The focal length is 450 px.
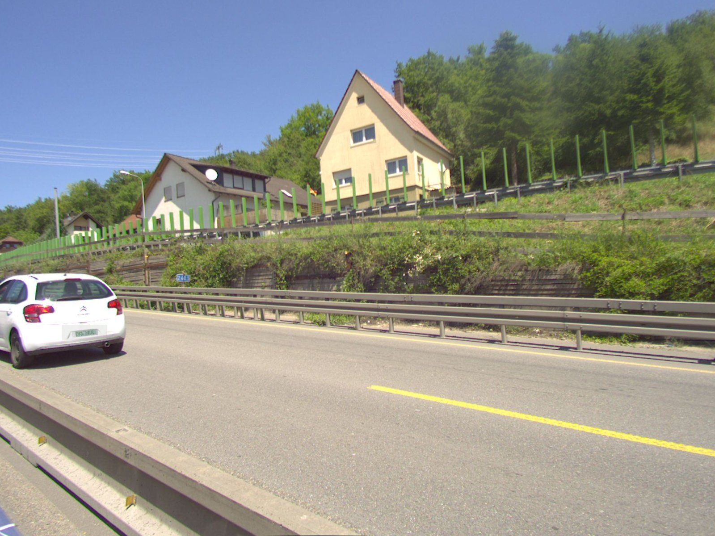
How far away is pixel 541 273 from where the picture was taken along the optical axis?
10337 millimetres

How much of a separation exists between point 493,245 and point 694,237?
12.2 feet

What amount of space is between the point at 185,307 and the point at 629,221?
13960mm

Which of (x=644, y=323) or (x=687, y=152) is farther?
(x=687, y=152)

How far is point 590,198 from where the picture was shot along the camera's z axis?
1288cm

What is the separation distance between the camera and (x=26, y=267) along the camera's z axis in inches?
1168

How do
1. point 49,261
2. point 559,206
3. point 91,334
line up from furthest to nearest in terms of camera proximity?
point 49,261 → point 559,206 → point 91,334

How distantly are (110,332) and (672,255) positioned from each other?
1001cm

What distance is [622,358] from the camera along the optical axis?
760 cm

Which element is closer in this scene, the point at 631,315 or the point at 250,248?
the point at 631,315

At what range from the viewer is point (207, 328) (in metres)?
12.0

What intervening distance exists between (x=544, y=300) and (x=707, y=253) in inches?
126

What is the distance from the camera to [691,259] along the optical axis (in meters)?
8.77

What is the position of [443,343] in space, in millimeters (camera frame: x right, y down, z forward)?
(1708, 1476, 9130)

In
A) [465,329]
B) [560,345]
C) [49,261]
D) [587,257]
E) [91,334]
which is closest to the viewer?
[91,334]

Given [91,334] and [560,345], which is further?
[560,345]

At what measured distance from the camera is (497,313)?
29.3 ft

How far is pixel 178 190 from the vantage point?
4067 cm

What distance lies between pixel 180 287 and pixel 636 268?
47.2ft

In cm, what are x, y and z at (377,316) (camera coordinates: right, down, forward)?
(46, 112, 1062)

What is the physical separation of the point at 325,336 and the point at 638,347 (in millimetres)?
6136

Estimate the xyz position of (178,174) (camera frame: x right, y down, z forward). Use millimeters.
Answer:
(-16832, -8477, 40594)

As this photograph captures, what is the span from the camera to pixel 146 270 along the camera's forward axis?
64.9 feet
